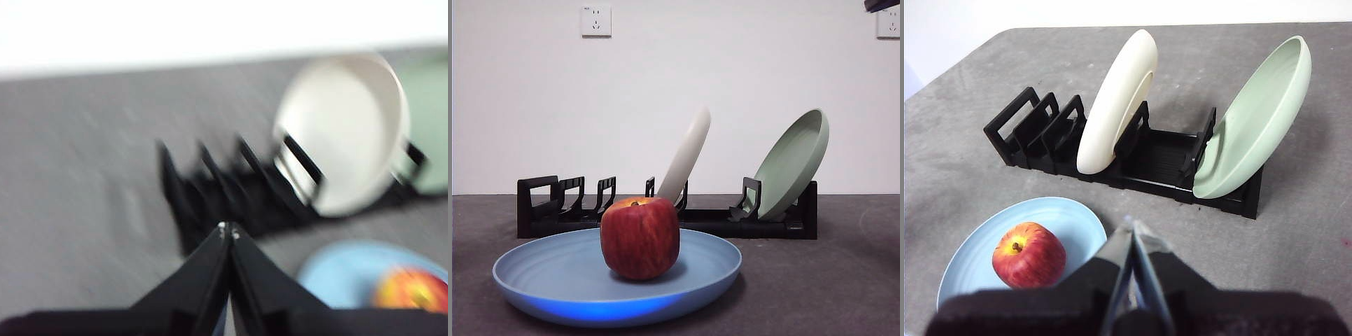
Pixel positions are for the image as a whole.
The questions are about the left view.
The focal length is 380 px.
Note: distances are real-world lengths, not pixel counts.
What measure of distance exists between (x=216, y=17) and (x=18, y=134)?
1.502 ft

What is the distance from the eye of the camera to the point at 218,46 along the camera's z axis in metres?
0.850

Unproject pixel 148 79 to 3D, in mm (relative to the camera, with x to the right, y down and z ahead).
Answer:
(-153, -179, 766)

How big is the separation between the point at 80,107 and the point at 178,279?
645mm

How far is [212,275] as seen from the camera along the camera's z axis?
0.309 feet

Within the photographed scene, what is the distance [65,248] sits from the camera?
0.433m

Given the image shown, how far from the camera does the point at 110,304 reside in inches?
15.10

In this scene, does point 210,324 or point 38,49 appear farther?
point 38,49

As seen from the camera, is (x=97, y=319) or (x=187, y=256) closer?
(x=97, y=319)

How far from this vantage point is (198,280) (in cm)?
9.1

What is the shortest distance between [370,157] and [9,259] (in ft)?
1.366

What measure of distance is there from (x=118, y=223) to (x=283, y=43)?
2.060 feet

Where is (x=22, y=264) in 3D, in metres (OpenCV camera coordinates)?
(-0.215, 0.103, 0.413)

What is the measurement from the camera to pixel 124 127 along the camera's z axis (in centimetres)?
63.6

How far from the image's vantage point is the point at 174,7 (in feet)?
2.518

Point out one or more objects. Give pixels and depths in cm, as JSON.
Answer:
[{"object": "plate", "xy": [339, 272], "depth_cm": 41.8}, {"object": "apple", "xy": [415, 288], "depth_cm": 34.7}]

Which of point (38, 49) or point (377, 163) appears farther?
point (38, 49)

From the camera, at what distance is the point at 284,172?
536 mm
